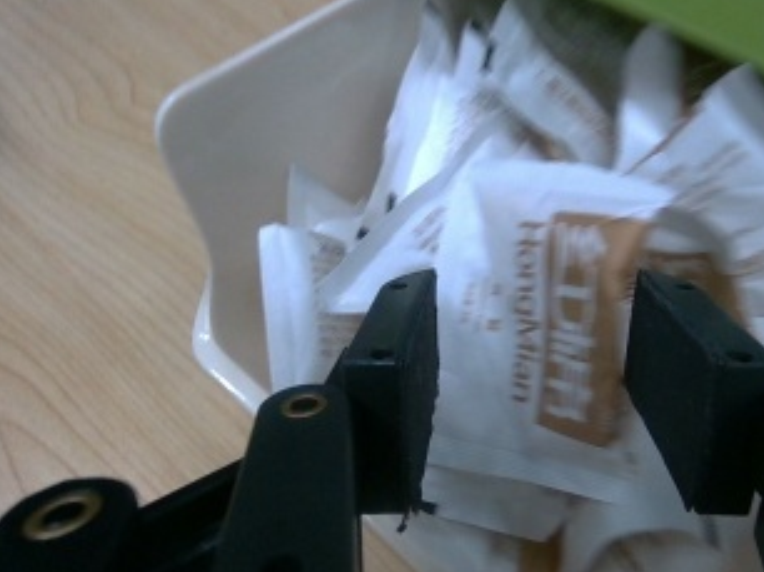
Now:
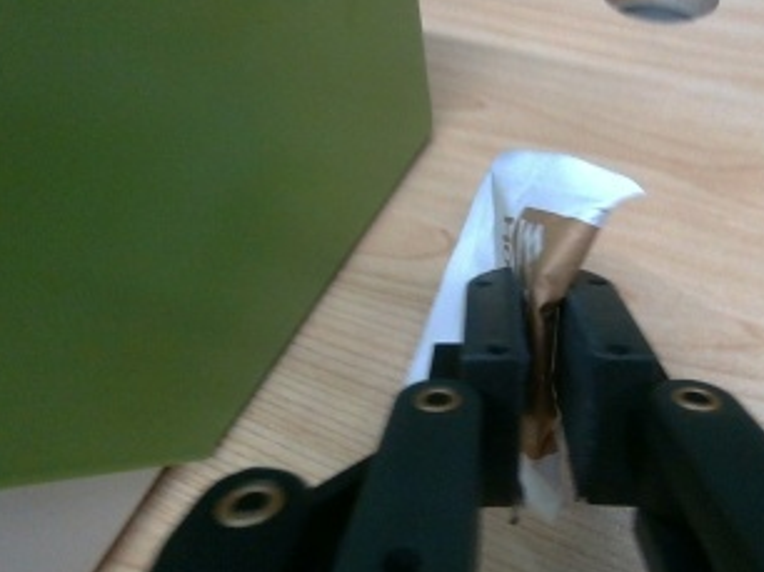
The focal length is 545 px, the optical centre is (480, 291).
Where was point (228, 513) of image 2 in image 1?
on the gripper
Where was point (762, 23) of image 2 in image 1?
out of view
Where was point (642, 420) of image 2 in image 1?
on the gripper
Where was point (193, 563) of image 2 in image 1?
on the gripper
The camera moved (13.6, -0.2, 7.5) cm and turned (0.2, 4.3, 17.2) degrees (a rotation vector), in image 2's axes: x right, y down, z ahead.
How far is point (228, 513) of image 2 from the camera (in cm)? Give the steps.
Match in image 1: it moves with the camera, so can't triangulate
Depth by eye ≈ 5.6 cm
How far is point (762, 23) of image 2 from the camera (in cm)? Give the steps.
Match in image 1: out of view, so can't triangulate
Depth by eye ≈ 22.1 cm
